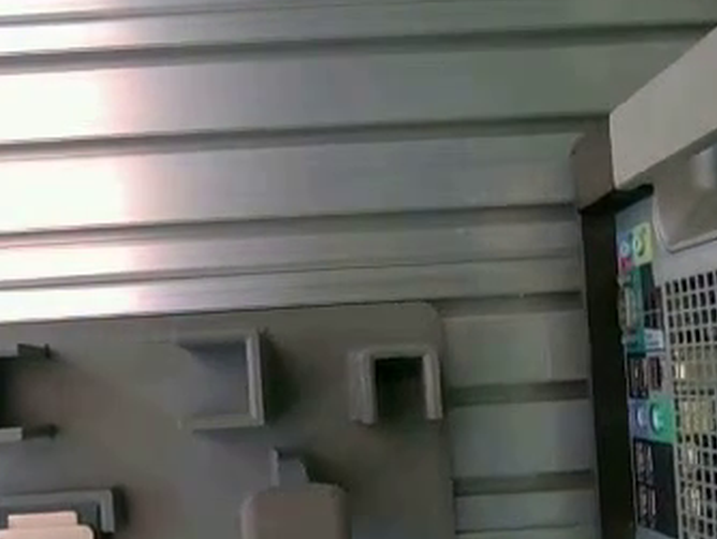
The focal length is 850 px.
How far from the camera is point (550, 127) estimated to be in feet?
1.299

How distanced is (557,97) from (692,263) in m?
0.120

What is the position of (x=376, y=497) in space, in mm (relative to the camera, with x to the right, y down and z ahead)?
(8, 99, 362)

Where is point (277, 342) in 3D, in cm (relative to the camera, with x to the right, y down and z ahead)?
(-3.5, 3.2, 36.9)

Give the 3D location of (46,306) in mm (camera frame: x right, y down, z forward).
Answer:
(-138, 16, 367)

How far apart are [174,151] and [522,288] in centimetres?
16.6

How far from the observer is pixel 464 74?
395mm

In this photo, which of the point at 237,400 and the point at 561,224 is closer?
the point at 237,400

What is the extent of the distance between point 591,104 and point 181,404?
0.742 ft

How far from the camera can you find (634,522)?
1.174 ft

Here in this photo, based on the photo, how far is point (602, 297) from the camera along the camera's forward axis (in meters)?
0.369

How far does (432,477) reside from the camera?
36.6cm

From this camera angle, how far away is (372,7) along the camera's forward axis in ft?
1.297

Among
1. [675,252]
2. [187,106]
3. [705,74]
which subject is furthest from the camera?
[187,106]

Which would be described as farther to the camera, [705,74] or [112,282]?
[112,282]

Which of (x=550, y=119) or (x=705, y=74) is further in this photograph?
(x=550, y=119)

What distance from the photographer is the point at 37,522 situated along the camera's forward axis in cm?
33.4

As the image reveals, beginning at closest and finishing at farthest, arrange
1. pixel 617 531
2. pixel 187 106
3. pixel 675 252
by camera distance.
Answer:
1. pixel 675 252
2. pixel 617 531
3. pixel 187 106

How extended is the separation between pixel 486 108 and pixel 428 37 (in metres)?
0.041

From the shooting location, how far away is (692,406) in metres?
0.311

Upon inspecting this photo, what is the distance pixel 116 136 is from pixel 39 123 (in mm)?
35

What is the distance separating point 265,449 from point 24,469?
0.104 meters

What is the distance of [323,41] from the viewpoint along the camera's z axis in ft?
1.285
